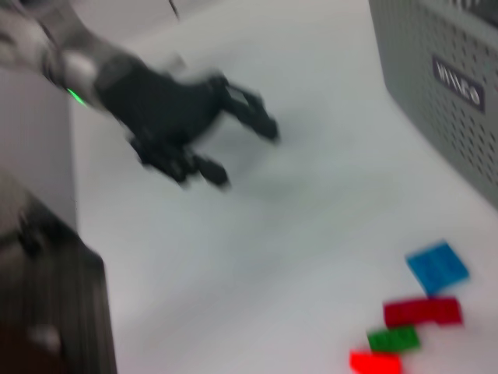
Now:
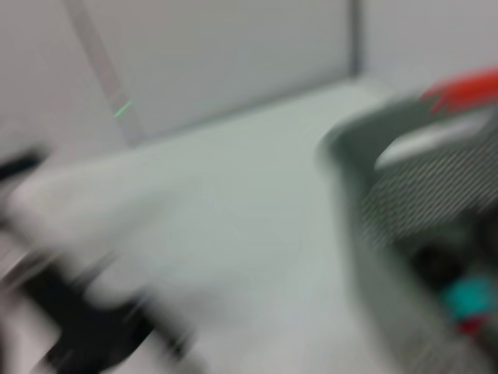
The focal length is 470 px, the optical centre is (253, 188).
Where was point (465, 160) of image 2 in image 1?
out of view
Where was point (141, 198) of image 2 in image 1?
[179, 35]
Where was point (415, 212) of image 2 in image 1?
out of view
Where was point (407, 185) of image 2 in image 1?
out of view
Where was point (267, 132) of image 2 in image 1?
out of view
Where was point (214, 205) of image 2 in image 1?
[249, 25]
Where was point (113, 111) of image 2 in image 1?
out of view
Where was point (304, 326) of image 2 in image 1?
[343, 98]
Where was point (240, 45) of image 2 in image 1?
out of view
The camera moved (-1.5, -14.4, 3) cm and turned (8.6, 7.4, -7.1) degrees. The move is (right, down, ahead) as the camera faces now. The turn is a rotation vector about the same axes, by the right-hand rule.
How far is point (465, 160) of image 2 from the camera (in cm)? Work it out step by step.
In image 1: out of view, so can't triangulate
Depth by eye ≈ 45.7 cm
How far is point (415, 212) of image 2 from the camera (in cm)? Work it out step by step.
In image 1: out of view, so can't triangulate
Depth by eye ≈ 48.0 cm
